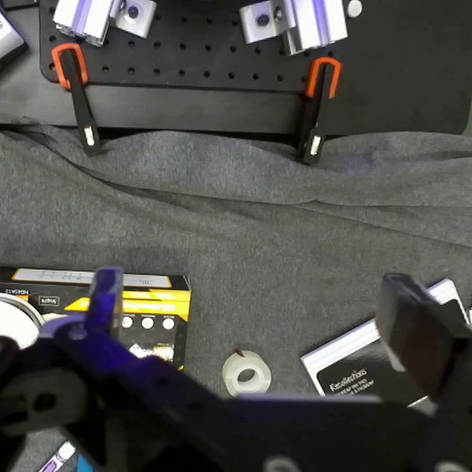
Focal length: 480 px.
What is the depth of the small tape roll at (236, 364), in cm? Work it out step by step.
True size ≈ 5.5 cm
Edge pixels: (223, 375), (270, 369)
Size in pixels = sqrt((270 - 223)^2 + (375 - 369)^2) = 47 px
Distance = focal length * true size / size in pixels = 480 * 5.5 / 47 = 56.2 cm
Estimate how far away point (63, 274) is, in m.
0.512
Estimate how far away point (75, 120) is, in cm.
50.0
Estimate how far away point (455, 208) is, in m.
0.545
